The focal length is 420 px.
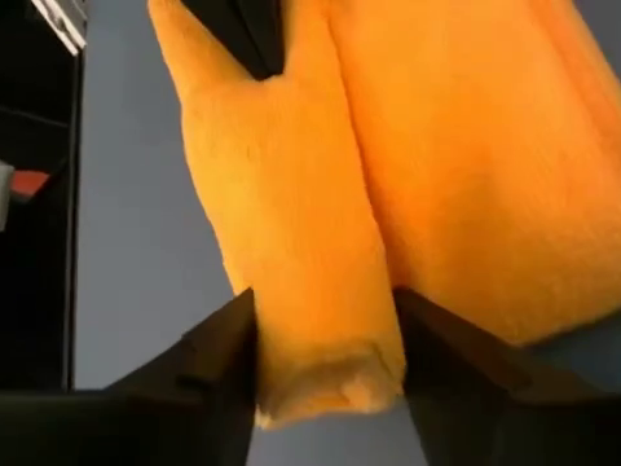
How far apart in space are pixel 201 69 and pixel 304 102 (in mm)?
31

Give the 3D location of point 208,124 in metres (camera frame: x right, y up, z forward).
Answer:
(-0.027, 0.028, 0.108)

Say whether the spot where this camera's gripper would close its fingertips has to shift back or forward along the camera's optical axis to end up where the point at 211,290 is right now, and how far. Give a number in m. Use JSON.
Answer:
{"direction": "forward", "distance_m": 0.049}

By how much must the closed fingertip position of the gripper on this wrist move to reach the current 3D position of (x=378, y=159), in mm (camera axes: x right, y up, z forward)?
(16, 40, 11)

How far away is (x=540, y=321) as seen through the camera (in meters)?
0.096

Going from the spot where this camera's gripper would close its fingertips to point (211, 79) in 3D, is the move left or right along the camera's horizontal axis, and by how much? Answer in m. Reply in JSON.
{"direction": "left", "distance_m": 0.031}

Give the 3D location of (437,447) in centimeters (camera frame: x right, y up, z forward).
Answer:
(2.5, -4.2, 8.3)

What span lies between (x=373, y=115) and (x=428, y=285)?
0.051 metres

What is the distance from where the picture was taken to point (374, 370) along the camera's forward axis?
0.289 feet

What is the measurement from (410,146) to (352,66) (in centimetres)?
3.1

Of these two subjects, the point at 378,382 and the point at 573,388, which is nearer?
the point at 573,388

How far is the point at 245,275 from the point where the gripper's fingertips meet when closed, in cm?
2.5

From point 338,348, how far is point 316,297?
0.012 metres

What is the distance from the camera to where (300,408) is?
0.296 ft

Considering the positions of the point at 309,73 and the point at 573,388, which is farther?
the point at 309,73

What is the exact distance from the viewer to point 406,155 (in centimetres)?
11.9

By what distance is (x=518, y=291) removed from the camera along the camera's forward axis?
0.325 ft

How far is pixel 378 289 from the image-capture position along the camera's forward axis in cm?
9.5

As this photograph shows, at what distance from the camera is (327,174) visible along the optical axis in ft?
0.347

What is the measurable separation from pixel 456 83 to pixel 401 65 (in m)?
0.017

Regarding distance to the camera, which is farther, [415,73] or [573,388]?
[415,73]

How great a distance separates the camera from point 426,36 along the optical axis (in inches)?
4.84

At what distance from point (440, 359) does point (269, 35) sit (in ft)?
0.309

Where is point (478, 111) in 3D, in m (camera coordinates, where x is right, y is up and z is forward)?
(0.045, 0.032, 0.114)

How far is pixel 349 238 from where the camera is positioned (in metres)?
0.099
